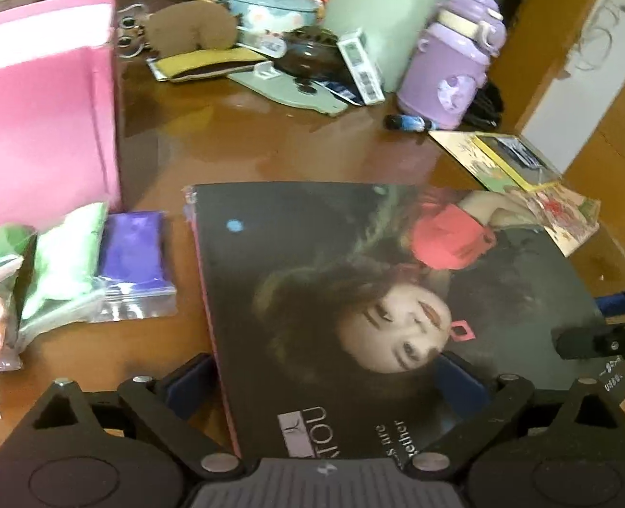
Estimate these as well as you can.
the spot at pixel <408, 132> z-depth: 39.1 centimetres
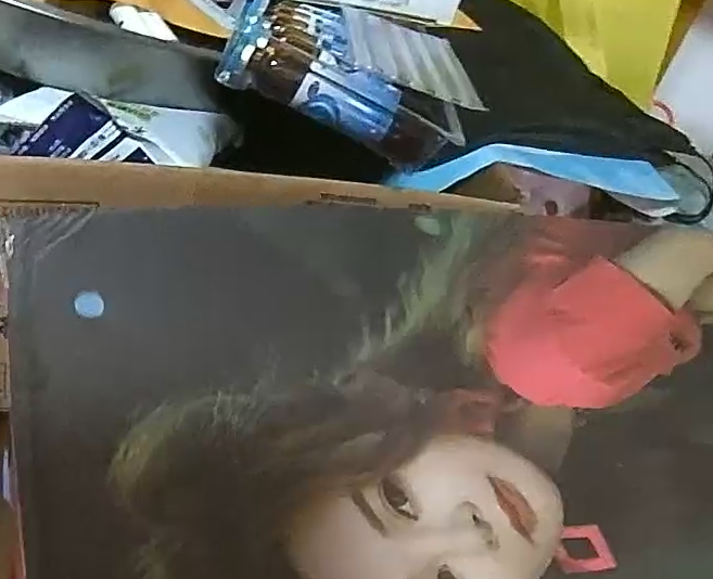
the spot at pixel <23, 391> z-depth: 15.9 centimetres
